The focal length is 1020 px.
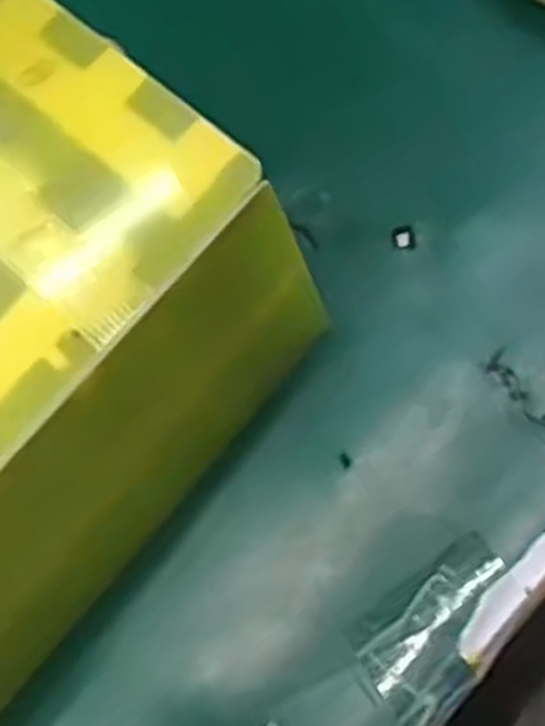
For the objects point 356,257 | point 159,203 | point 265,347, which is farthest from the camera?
point 356,257

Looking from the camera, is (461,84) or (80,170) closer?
(80,170)

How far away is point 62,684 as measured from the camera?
14.99 inches

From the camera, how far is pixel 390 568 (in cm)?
37.4

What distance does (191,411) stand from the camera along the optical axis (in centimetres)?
33.0

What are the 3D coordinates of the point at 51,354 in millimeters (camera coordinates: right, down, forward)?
(-53, -3, 259)

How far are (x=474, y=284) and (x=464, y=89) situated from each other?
0.086 meters

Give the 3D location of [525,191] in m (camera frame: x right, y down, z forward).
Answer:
(0.100, -0.068, 0.395)

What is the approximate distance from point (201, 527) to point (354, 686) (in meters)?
0.076

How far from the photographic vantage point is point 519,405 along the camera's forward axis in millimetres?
376

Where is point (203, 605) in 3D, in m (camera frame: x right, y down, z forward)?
(-0.023, 0.083, 0.381)

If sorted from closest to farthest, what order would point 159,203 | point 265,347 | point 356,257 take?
point 159,203, point 265,347, point 356,257

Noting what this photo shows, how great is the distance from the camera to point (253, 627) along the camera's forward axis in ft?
1.236

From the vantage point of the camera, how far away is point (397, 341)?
0.391 meters

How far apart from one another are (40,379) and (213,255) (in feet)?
0.170

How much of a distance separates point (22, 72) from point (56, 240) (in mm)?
52

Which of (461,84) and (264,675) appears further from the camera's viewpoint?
(461,84)

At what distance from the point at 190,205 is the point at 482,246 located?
0.549ft

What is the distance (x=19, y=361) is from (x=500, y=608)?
0.196 m

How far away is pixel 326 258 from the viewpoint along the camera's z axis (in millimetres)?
401

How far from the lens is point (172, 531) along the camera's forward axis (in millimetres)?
385

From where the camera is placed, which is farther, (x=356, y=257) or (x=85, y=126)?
(x=356, y=257)

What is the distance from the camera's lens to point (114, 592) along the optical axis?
384 millimetres
